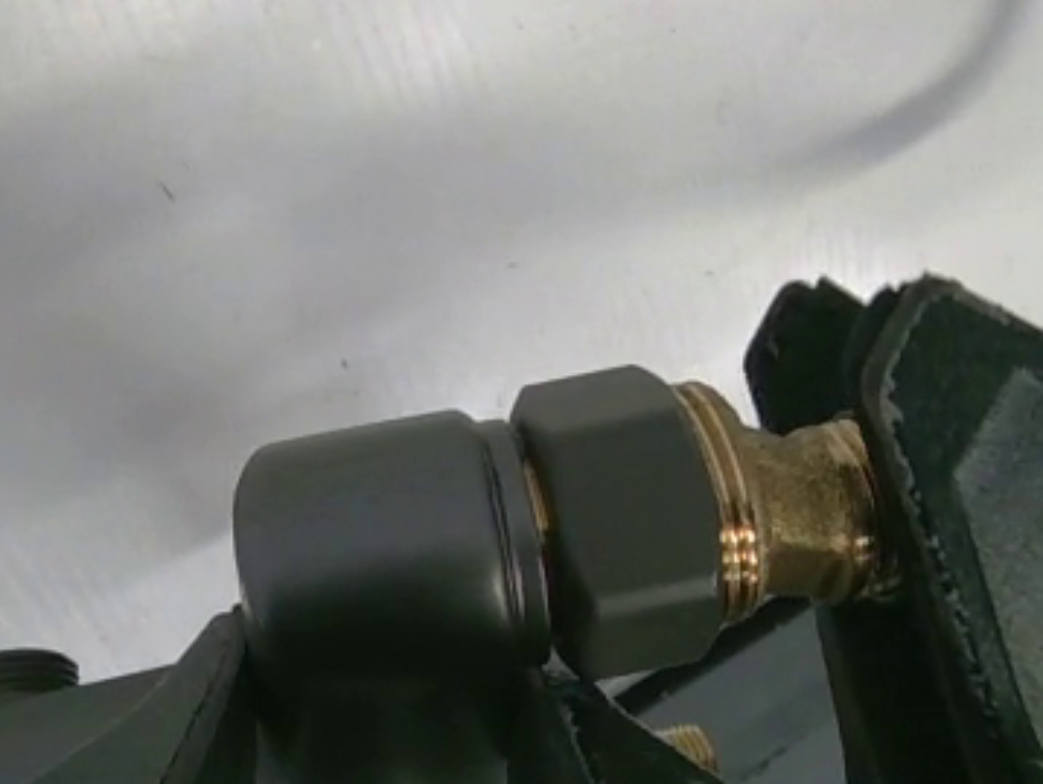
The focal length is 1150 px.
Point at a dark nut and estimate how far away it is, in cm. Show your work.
Pixel: (613, 453)
Opposite edges: (598, 375), (654, 664)
Size in pixels = √((654 - 598)² + (664 - 375)²) = 294 px
Actual size ≈ 3.2 cm
Distance = focal length × actual size / size in pixels = 1150 × 3.2 / 294 = 12.5 cm
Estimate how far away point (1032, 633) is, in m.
0.117
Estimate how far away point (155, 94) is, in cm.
22.5
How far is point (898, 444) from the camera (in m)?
0.121
